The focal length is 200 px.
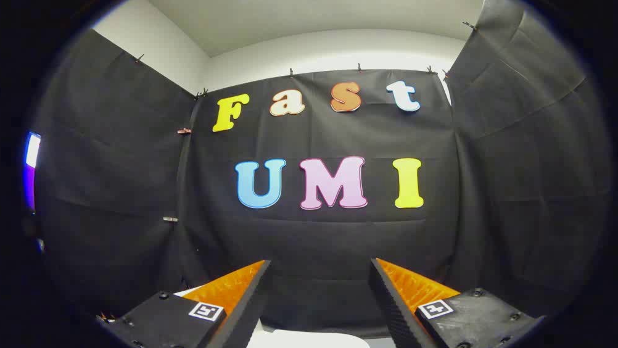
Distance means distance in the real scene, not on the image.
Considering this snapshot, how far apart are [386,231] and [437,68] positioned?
5.215 feet

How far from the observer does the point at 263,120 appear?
4.276ft

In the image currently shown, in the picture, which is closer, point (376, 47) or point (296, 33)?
point (376, 47)

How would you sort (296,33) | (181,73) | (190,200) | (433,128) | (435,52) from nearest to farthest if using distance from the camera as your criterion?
(433,128)
(190,200)
(435,52)
(181,73)
(296,33)

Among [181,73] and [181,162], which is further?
[181,73]

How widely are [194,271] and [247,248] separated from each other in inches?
19.84

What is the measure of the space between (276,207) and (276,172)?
0.742 ft

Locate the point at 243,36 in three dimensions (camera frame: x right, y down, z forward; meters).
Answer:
(-1.120, -2.595, 2.432)

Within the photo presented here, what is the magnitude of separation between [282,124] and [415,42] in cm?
252.3

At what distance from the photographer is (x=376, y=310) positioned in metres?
0.761

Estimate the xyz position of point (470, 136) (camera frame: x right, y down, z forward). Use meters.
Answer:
(0.865, -0.246, 0.815)

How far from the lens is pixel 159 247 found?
3.199ft

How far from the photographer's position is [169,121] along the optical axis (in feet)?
4.303

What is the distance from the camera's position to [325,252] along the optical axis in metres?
0.914

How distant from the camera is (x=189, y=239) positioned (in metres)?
1.118

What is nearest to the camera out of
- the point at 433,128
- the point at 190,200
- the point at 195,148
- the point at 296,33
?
the point at 433,128

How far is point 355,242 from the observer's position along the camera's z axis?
89.8cm

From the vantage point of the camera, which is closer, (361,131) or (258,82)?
(361,131)

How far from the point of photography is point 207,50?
257.4cm

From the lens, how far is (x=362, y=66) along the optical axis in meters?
1.379

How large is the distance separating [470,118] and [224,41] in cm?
362.7

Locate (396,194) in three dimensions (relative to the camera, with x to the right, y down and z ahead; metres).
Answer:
(0.431, 0.113, 0.932)

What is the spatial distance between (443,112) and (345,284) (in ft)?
4.302
